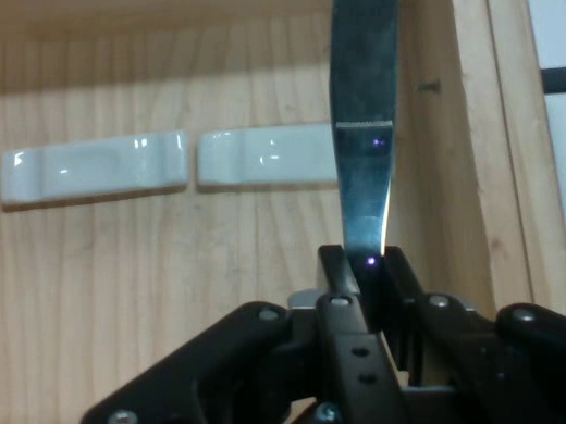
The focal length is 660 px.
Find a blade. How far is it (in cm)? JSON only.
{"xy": [364, 67], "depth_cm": 17.4}
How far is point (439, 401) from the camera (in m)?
0.105
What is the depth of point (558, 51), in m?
0.382
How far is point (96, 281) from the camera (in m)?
0.383
